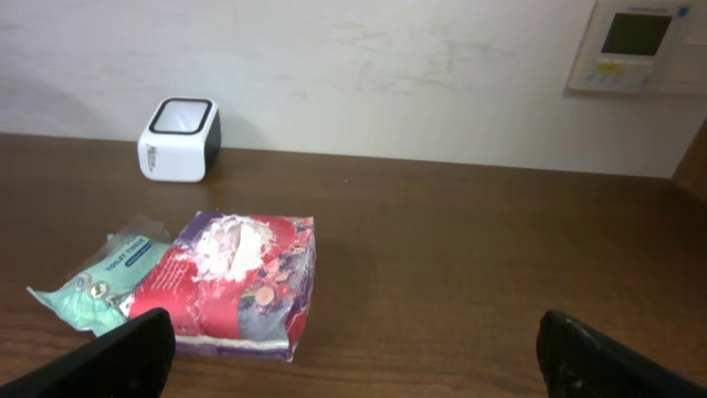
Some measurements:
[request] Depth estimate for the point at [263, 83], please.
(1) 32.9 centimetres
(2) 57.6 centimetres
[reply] 2
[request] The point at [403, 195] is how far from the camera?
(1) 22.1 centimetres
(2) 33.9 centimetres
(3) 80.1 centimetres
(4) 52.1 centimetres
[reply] 4
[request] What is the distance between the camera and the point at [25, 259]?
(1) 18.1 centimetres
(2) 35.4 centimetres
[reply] 2
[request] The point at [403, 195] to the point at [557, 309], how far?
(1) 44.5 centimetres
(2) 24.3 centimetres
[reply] 2
